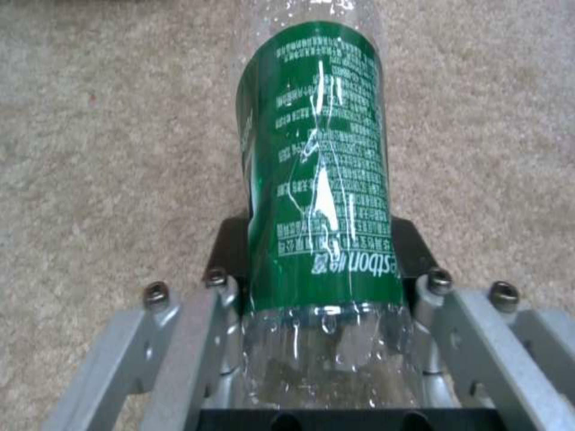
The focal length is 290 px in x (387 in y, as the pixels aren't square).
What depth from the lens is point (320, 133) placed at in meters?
0.103

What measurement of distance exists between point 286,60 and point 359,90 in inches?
1.12

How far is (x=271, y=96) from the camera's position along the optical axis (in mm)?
109

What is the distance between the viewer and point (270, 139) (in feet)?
0.346

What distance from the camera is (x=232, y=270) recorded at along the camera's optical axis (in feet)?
0.344

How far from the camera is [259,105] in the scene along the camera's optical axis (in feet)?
0.367

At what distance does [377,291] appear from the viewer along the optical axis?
0.095 metres

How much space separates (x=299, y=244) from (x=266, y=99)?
4.3cm

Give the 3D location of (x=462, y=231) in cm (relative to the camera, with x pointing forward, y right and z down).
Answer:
(20.7, 12.2, 1.0)

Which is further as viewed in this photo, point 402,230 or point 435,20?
point 435,20

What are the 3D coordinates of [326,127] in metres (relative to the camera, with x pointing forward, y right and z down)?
(0.103, 0.013, -0.022)

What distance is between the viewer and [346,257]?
96 mm

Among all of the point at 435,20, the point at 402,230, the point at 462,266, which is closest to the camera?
the point at 402,230

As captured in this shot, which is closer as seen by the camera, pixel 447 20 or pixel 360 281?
pixel 360 281

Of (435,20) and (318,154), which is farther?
(435,20)

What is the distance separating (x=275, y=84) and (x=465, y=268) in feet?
0.551

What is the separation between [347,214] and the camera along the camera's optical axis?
10.0cm

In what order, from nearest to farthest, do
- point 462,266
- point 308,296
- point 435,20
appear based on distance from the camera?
1. point 308,296
2. point 462,266
3. point 435,20

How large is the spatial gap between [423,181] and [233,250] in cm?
16.5

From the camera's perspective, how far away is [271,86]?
10.9 centimetres

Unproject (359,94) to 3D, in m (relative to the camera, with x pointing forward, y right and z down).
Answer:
(0.110, 0.026, -0.033)

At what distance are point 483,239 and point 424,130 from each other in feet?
0.245

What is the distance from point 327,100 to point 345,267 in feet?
0.146
